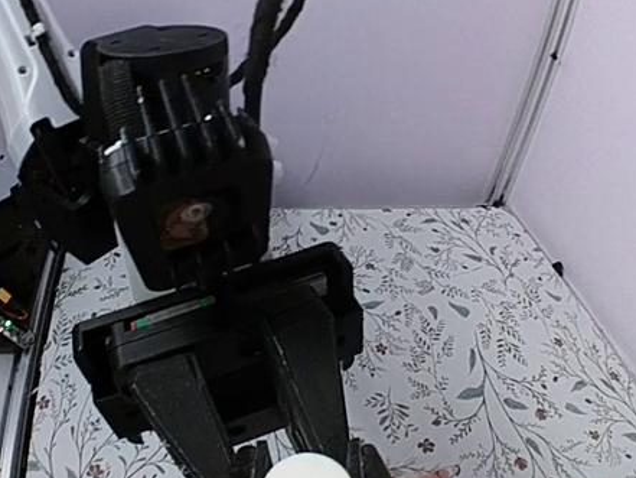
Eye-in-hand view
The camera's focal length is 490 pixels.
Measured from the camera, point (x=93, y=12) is 538 millimetres away.
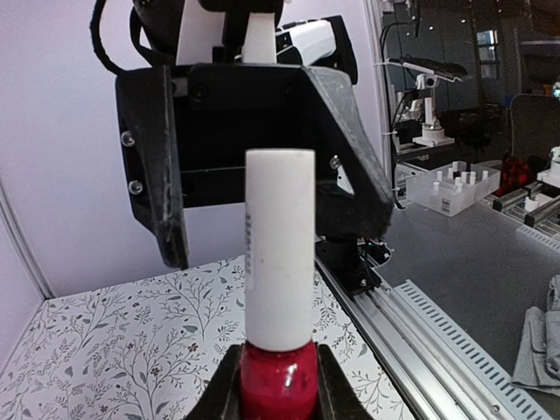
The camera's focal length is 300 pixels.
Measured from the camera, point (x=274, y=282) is 60 millimetres away.
